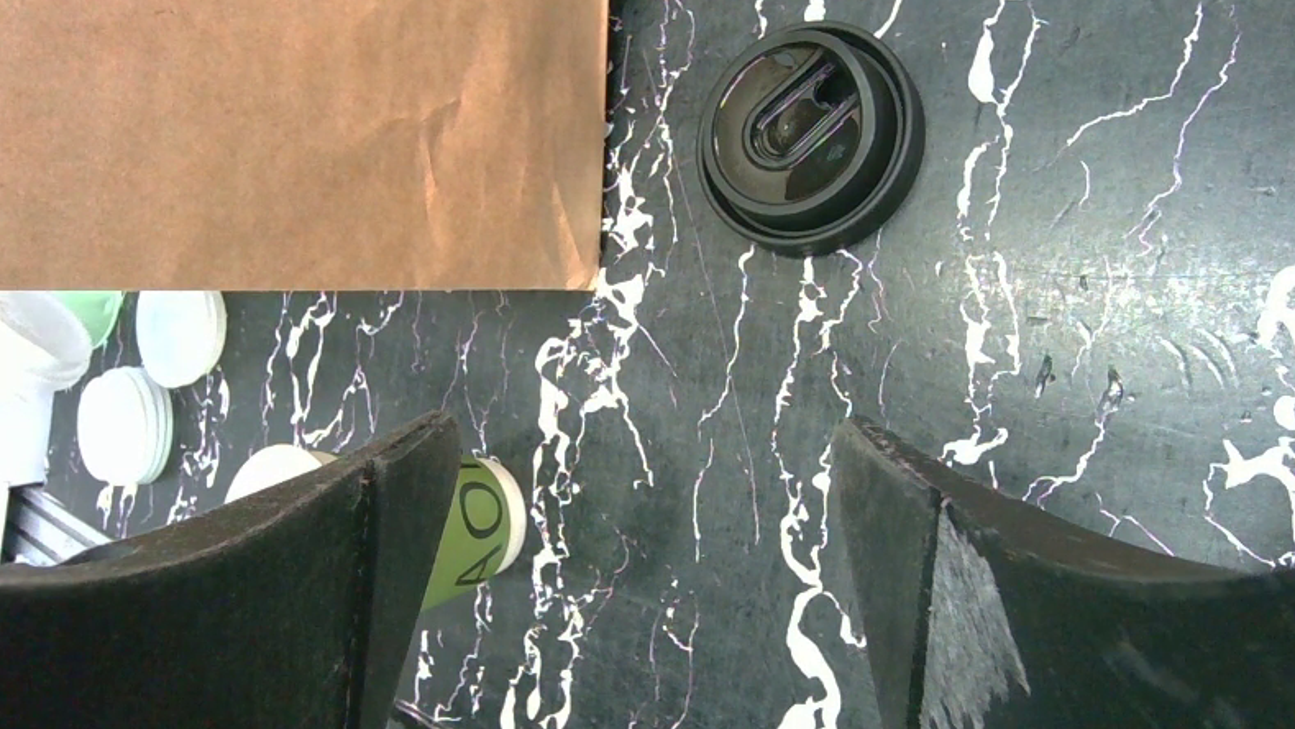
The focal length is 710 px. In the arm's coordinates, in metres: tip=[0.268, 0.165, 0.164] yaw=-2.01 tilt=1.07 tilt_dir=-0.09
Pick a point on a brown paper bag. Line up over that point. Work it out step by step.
Brown paper bag: at (286, 115)
Going straight down, the gripper lands at: (856, 420)
Offset right in the image ≈ -0.116 m
Offset up in the image ≈ 0.090 m
Image right, in the arm's axes = (cos(yaw), sin(yaw)) = (cos(-2.01), sin(-2.01)) = (-0.425, -0.905)
Image up, in the arm's axes = (-sin(yaw), cos(yaw)) = (0.905, -0.425)
Move = offset right · image right + offset up · image up = -0.116 · (-0.425, -0.905) + 0.090 · (0.905, -0.425) = (0.131, 0.067) m
New position = tip + move = (0.268, 0.165) + (0.131, 0.067) = (0.399, 0.232) m
Distance to move = √(0.131² + 0.067²) = 0.147 m
Already lined up (within 0.02 m)? 0.147 ≥ 0.02, so no
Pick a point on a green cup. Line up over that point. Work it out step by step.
Green cup: at (485, 529)
Going straight down, the gripper lands at: (856, 420)
Offset right in the image ≈ -0.169 m
Offset up in the image ≈ -0.050 m
Image right, in the arm's axes = (cos(yaw), sin(yaw)) = (cos(-2.01), sin(-2.01)) = (-0.425, -0.905)
Image up, in the arm's axes = (-sin(yaw), cos(yaw)) = (0.905, -0.425)
Move = offset right · image right + offset up · image up = -0.169 · (-0.425, -0.905) + (-0.050) · (0.905, -0.425) = (0.027, 0.174) m
New position = tip + move = (0.268, 0.165) + (0.027, 0.174) = (0.295, 0.339) m
Distance to move = √(0.027² + 0.174²) = 0.176 m
Already lined up (within 0.02 m)? 0.176 ≥ 0.02, so no
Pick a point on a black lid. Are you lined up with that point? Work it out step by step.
Black lid: at (813, 110)
Going straight down, the gripper lands at: (856, 420)
Offset right in the image ≈ -0.003 m
Offset up in the image ≈ 0.115 m
Image right, in the arm's axes = (cos(yaw), sin(yaw)) = (cos(-2.01), sin(-2.01)) = (-0.425, -0.905)
Image up, in the arm's axes = (-sin(yaw), cos(yaw)) = (0.905, -0.425)
Move = offset right · image right + offset up · image up = -0.003 · (-0.425, -0.905) + 0.115 · (0.905, -0.425) = (0.105, -0.046) m
New position = tip + move = (0.268, 0.165) + (0.105, -0.046) = (0.373, 0.119) m
Distance to move = √(0.105² + (-0.046)²) = 0.115 m
Lined up (within 0.02 m)? 0.115 ≥ 0.02, so no
